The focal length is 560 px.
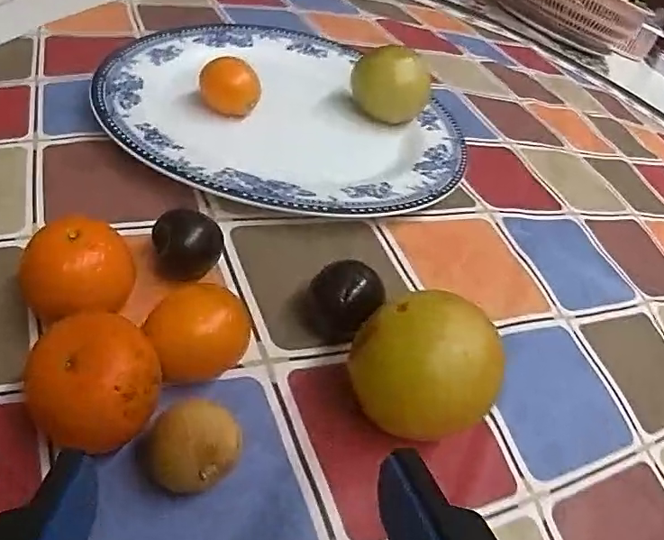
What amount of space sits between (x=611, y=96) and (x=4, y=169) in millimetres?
629

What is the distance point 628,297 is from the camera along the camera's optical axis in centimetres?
28.6

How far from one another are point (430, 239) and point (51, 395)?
18.8cm

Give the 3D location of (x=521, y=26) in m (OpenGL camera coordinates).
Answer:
(0.275, 0.339, -0.697)

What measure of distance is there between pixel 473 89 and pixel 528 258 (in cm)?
21.1

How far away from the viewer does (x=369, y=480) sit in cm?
16.7

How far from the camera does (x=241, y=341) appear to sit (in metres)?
0.170

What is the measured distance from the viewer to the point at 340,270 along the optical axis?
20.0 centimetres

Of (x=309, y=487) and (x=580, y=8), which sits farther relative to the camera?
(x=580, y=8)

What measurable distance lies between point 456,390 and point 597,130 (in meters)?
0.412

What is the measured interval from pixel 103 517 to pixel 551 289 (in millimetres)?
227

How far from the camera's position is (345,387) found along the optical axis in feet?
0.627

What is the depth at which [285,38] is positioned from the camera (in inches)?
14.98

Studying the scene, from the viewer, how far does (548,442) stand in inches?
7.79

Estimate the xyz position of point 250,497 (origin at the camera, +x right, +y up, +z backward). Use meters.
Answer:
(-0.023, -0.067, -0.153)

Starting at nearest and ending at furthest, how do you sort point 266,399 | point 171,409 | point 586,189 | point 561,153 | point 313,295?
1. point 171,409
2. point 266,399
3. point 313,295
4. point 586,189
5. point 561,153

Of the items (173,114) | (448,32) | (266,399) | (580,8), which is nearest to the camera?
(266,399)

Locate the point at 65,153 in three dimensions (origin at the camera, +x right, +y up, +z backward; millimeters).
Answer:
(-128, 59, -245)

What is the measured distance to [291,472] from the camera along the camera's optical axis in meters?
0.162

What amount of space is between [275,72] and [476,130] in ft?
0.471

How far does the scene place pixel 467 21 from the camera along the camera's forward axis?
2.037 feet

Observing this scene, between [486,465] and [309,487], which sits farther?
[486,465]

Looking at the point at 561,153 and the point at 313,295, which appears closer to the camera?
the point at 313,295
